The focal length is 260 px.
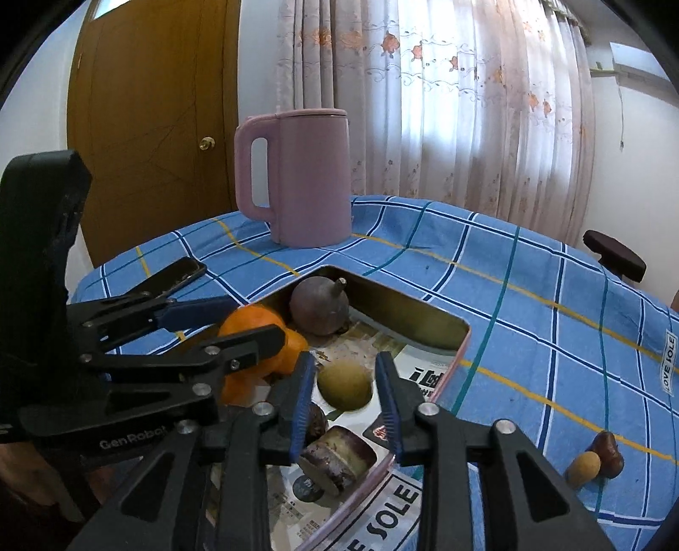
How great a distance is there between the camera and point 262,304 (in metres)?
0.203

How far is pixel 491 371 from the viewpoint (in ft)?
0.614

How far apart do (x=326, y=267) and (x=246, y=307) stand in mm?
100

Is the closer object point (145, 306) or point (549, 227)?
point (145, 306)

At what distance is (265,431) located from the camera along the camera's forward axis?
0.071 metres

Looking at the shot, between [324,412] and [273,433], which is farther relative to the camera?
[324,412]

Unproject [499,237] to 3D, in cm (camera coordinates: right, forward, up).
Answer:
(22.4, 31.8, 7.7)

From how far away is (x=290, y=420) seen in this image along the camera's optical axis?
7.4 centimetres

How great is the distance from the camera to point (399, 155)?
941 mm

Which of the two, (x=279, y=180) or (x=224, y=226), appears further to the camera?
(x=224, y=226)

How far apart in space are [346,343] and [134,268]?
360mm

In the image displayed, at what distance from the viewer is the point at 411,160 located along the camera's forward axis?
3.313 feet

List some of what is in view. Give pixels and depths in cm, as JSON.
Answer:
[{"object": "greenish-brown fruit", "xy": [345, 385], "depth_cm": 10.9}]

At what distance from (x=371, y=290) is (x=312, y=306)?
0.055m

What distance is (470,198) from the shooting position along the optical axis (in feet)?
3.902

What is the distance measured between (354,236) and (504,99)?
1.241 meters

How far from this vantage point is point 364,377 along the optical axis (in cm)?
11.2

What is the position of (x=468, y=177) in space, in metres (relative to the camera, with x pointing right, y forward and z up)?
(0.647, 1.134, 0.588)
